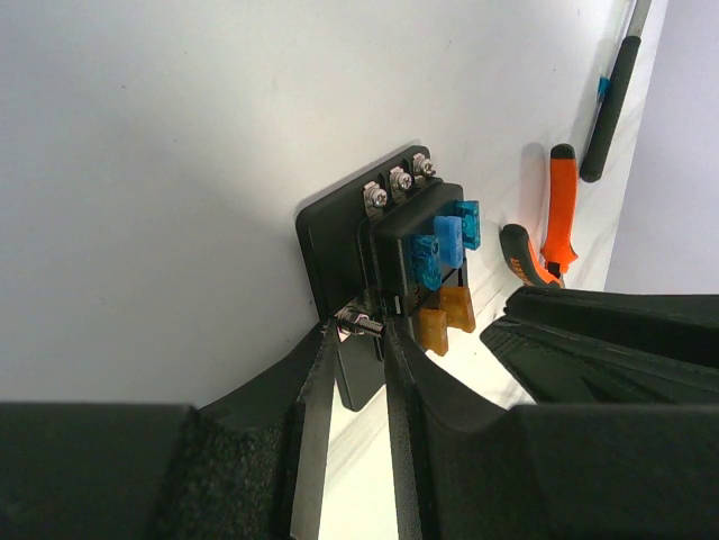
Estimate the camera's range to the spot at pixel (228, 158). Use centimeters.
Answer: Estimated at 10.7 centimeters.
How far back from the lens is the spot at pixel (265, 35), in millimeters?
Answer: I'd estimate 108 millimeters.
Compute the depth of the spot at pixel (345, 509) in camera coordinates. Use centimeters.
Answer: Its depth is about 19.0 centimeters.
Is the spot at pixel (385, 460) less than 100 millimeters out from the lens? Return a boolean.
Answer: False
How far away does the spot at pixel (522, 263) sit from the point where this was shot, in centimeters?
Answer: Its depth is about 26.7 centimeters.
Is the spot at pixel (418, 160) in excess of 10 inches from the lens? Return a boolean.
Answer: False
